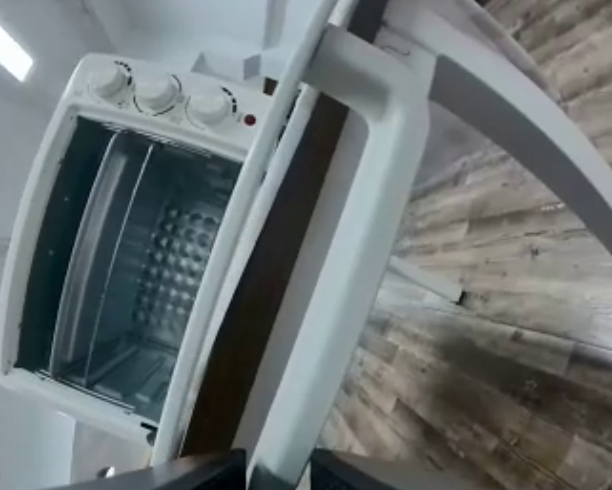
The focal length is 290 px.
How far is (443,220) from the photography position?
1.317 metres

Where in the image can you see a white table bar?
(323, 248)

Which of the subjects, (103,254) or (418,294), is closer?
(103,254)

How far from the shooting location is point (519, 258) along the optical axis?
825 millimetres

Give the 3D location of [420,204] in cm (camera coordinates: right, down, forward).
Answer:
(62.6, -23.3, 157.3)

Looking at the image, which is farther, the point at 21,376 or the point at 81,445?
the point at 81,445

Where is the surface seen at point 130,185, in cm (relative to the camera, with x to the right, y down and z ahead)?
(-21.0, -8.0, 32.1)

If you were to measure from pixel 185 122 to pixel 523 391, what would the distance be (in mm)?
914

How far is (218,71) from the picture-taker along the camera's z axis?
3372 mm

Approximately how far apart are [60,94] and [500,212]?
12.544 ft

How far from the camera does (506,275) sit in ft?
2.784

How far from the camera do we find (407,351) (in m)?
1.148

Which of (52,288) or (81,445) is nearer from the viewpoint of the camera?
(52,288)

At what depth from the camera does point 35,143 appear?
243.6cm

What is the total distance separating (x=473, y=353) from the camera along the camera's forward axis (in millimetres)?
827

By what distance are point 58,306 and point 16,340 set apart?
7.2cm

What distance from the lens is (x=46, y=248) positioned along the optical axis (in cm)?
27.4

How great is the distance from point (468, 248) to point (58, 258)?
4.038 feet
